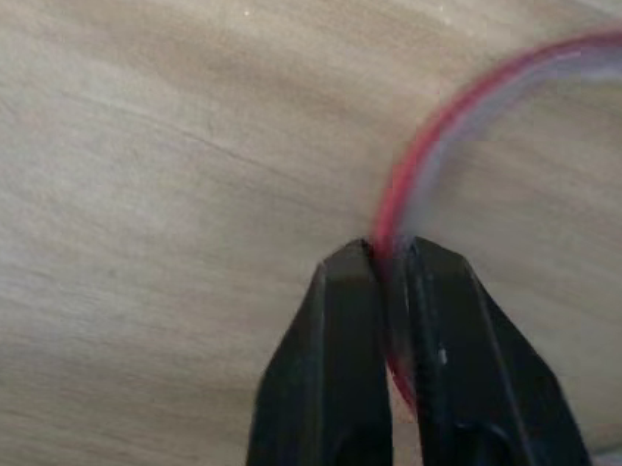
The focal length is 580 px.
Query: If I'm looking through this camera, how far away is the point at (418, 166) (cm)?
Result: 10.6 centimeters
Query: Give the depth of the point at (335, 34) relative to the camera. (Unit: cm)
Result: 10.5 centimeters
Query: is the point at (581, 325) further away than 7 centimeters from cam
Result: yes
Query: what depth is the point at (27, 293) at
(Unit: cm)
Result: 10.4 centimeters
Query: Give me the direct distance from the point at (418, 166) to the point at (321, 85). (Unit: cm)
Result: 2.3 centimeters
Query: Find the distance between the point at (581, 325) and the point at (335, 34). (Unit: cm)
Result: 7.2 centimeters
